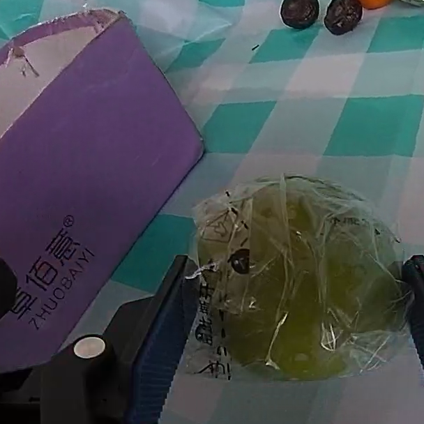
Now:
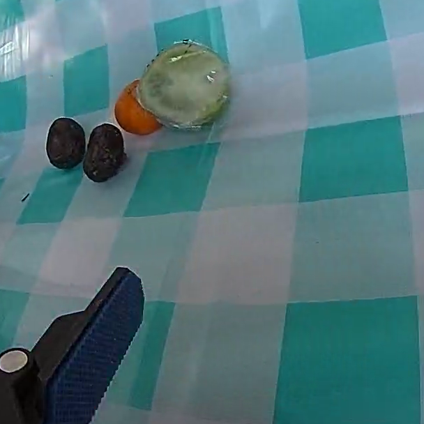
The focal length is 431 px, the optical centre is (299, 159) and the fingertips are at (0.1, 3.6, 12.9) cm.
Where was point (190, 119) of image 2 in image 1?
out of view
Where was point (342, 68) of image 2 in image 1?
out of view
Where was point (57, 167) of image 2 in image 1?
[290, 25]
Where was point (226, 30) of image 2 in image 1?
out of view
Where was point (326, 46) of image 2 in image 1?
out of view
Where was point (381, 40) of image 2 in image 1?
out of view
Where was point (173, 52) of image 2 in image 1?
out of view
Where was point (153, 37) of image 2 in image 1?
out of view
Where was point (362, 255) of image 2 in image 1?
out of view
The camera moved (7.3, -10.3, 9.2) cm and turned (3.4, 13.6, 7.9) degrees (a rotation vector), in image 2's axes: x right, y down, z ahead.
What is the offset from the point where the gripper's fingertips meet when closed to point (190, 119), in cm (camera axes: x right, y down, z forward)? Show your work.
Same point in image 1: out of view, so can't triangulate
Estimated depth ≈ 26.8 cm
Right of the camera ≈ -7.0 cm
Down from the camera ≈ -2.5 cm
From the fingertips = (right, down, depth) - fingertips = (-7.0, -2.5, 26.8) - (0.1, 3.6, 12.9) = (-7.1, -6.1, 13.9) cm
Between the fingers? no
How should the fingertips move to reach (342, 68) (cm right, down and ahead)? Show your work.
Same point in image 1: out of view, so can't triangulate
Estimated depth ≈ 27.7 cm
Right of the camera = (x - centre x) · depth / focal length = (342 - 299) · 27.7 / 431 = 2.8 cm
Down from the camera = (y - centre y) · depth / focal length = (68 - 159) · 27.7 / 431 = -5.8 cm
From the fingertips = (right, down, depth) - fingertips = (2.8, -5.8, 27.7) - (0.1, 3.6, 12.9) = (2.7, -9.4, 14.8) cm
Between the fingers? no
